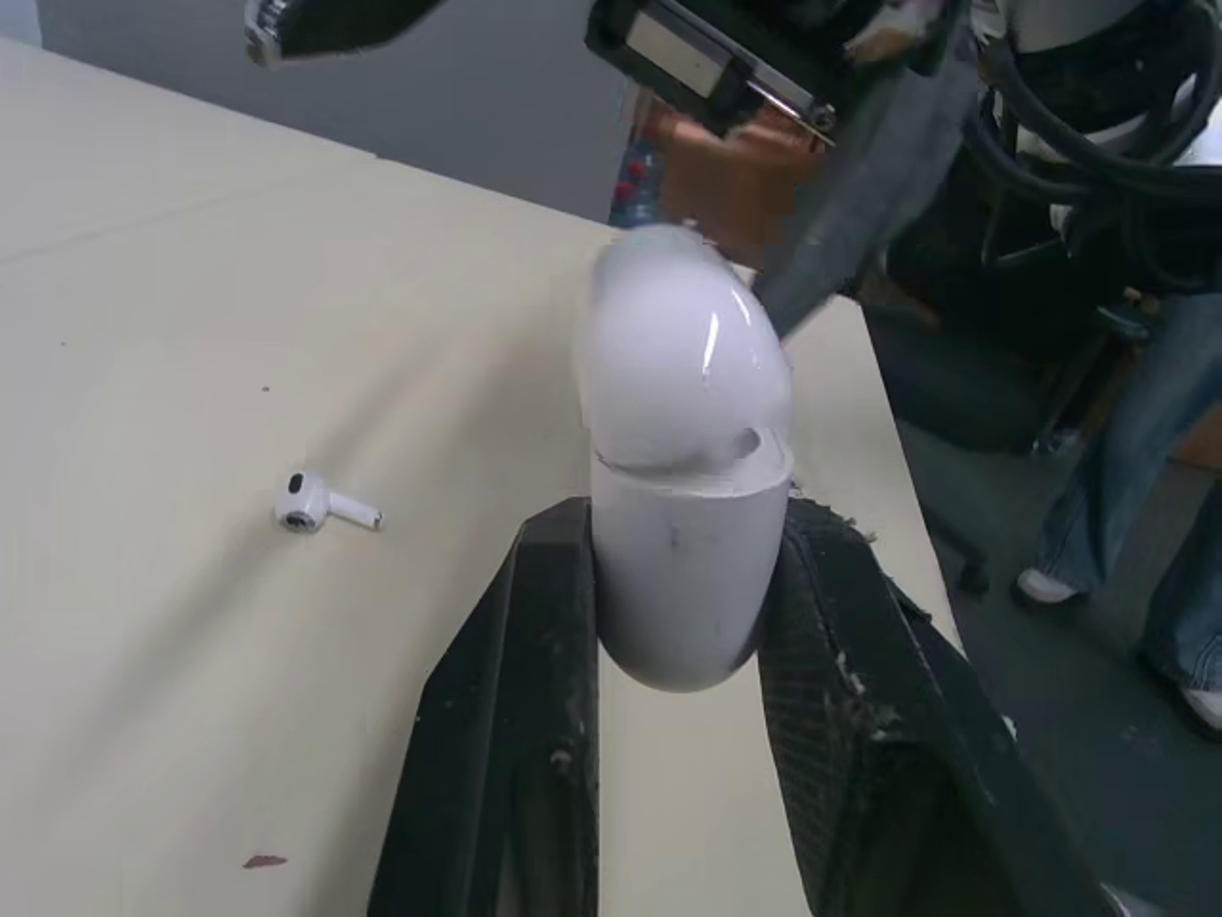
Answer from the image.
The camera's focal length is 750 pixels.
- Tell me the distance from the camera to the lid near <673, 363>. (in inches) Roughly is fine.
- about 3 inches
